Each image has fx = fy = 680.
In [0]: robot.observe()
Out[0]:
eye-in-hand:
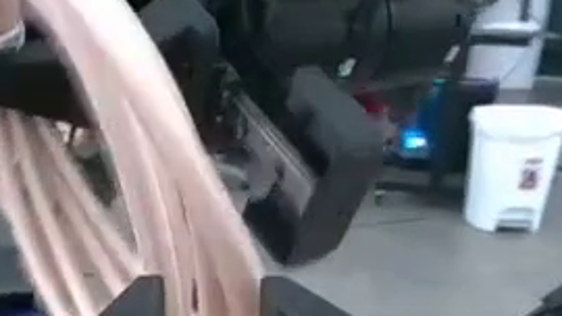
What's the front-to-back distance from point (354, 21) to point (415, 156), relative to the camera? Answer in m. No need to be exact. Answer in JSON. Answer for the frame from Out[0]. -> {"value_m": 4.0}
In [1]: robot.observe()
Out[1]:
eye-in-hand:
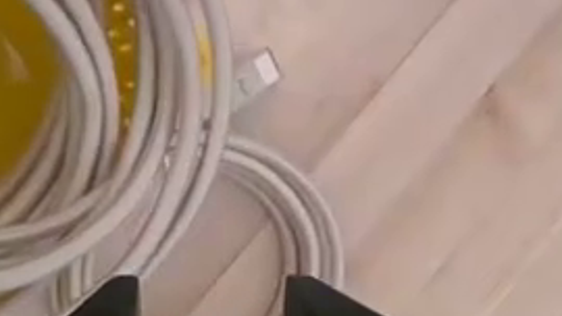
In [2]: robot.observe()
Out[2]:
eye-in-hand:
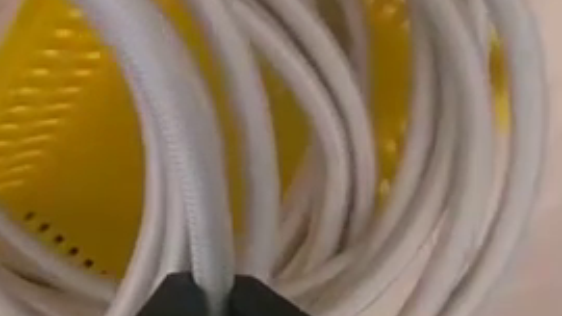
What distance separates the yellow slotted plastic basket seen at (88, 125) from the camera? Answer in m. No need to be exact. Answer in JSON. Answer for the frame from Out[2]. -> {"value_m": 0.2}
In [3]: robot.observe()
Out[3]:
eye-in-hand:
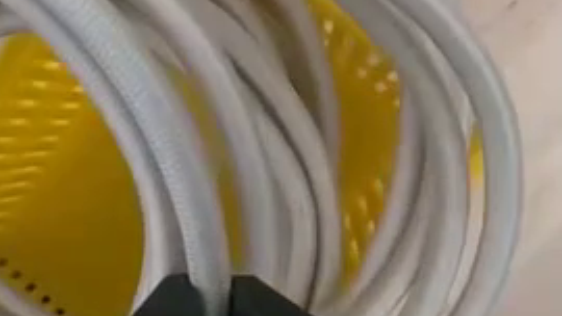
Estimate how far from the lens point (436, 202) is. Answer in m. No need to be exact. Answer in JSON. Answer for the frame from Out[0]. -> {"value_m": 4.1}
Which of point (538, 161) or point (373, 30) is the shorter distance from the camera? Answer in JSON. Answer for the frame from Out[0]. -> {"value": "point (373, 30)"}
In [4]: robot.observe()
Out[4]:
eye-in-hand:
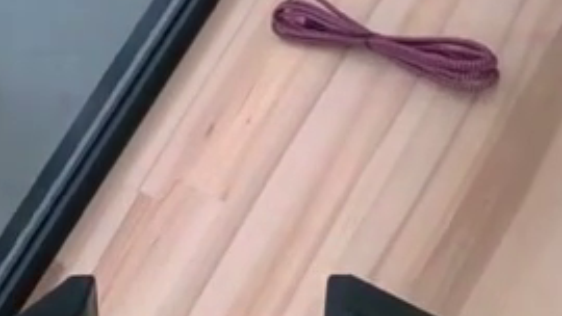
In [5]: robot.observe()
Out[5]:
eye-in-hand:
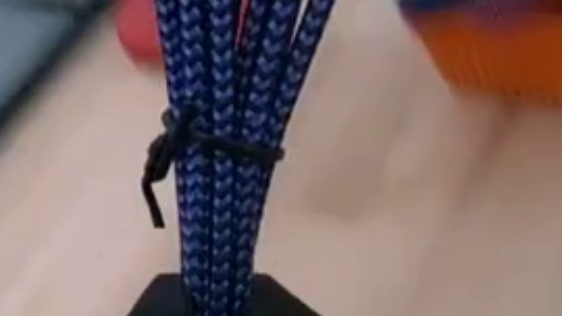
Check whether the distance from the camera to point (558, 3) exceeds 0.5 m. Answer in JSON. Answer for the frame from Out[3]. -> {"value": false}
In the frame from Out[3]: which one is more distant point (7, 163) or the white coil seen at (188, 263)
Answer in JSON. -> {"value": "point (7, 163)"}
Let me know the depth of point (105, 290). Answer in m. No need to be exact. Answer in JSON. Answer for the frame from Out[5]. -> {"value_m": 0.4}
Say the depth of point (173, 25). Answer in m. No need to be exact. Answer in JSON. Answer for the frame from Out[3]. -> {"value_m": 0.1}
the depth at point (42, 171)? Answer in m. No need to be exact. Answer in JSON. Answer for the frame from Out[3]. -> {"value_m": 0.2}
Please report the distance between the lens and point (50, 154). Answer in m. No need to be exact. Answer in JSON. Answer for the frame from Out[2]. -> {"value_m": 0.2}
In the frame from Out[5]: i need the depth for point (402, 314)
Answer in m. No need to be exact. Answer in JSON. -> {"value_m": 0.4}
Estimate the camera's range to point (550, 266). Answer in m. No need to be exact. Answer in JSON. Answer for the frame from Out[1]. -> {"value_m": 0.4}
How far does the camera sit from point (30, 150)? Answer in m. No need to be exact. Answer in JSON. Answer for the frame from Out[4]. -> {"value_m": 1.9}
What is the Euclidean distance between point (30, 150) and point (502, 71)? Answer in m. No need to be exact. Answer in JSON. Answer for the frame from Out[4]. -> {"value_m": 1.7}
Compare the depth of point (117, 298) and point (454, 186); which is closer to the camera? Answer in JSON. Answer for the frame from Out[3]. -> {"value": "point (454, 186)"}
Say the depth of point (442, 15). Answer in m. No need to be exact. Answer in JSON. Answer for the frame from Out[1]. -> {"value_m": 0.4}
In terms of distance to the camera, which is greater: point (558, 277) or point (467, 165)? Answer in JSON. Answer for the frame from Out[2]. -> {"value": "point (558, 277)"}
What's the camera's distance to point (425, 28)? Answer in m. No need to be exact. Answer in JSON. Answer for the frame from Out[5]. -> {"value_m": 0.4}
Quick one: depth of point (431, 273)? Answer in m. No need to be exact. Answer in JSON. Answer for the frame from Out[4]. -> {"value_m": 0.4}
